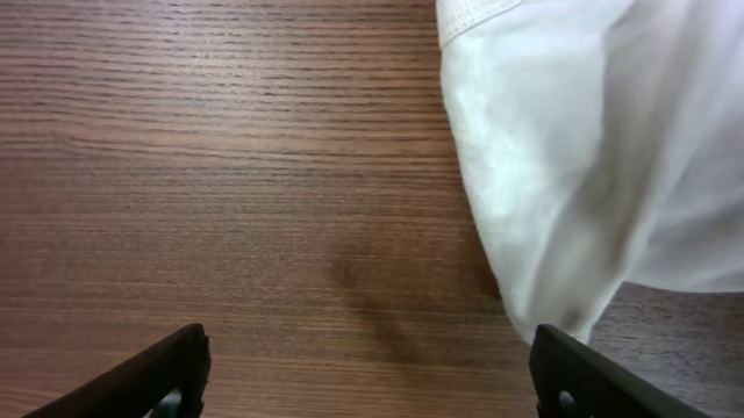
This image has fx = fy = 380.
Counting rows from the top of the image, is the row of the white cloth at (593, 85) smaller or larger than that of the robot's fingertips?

Smaller

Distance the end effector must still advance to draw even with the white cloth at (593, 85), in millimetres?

Approx. 60 millimetres

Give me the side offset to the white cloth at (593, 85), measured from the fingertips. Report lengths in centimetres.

7.5 centimetres to the right

